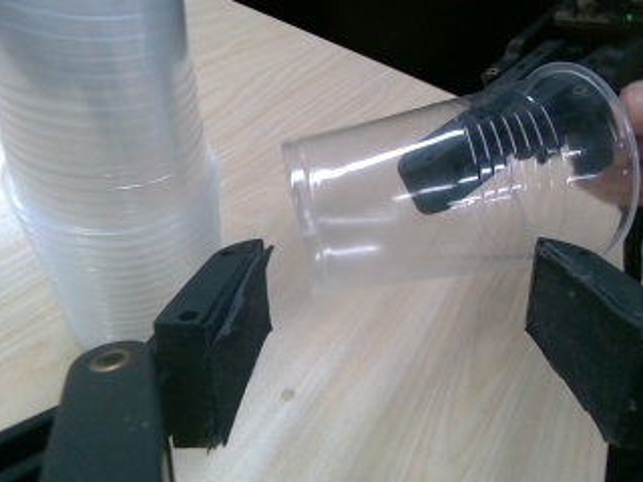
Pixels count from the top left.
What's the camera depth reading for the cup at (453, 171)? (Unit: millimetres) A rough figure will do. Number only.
131
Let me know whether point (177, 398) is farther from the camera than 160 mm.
no
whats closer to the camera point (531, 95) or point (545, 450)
point (531, 95)
